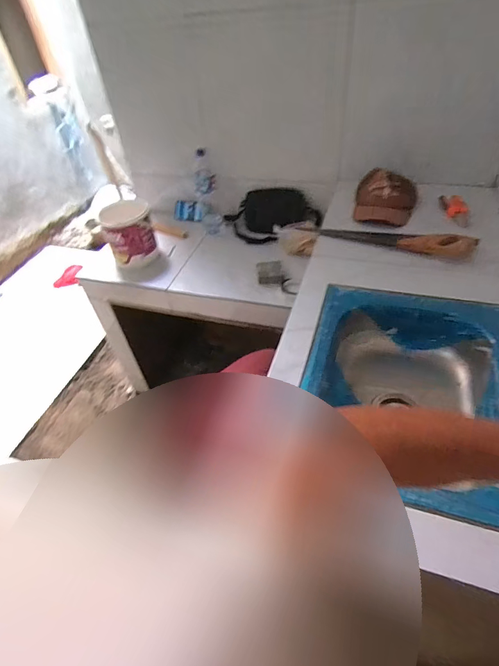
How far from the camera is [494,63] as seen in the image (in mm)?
1090

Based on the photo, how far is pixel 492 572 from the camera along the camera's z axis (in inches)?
18.96

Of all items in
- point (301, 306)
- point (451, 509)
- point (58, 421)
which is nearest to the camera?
point (451, 509)

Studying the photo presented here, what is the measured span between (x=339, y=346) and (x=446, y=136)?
87.9cm

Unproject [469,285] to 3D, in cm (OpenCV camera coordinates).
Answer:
(53.2, -11.4, 90.8)

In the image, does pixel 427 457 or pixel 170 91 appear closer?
pixel 427 457

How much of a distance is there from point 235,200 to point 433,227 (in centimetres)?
81.0

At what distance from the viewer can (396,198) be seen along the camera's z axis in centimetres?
112.9

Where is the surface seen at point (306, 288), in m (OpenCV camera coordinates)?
(0.141, -0.111, 0.933)

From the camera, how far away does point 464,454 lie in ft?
1.029

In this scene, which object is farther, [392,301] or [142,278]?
[142,278]

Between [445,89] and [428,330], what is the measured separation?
841 mm

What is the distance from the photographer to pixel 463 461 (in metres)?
0.315

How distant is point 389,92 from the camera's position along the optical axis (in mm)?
1245

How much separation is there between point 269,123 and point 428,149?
57.2cm

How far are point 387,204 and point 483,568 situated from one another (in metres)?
0.952

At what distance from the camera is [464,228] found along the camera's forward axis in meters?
1.073

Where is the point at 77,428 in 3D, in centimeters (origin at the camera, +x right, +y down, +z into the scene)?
(-87.4, 48.3, 190.1)

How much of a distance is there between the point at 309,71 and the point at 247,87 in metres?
0.225

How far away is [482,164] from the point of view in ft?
3.967

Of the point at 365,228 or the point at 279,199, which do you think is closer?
the point at 365,228

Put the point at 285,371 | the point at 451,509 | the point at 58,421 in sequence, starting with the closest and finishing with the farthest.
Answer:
the point at 451,509
the point at 285,371
the point at 58,421

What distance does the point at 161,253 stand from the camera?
1.503 meters
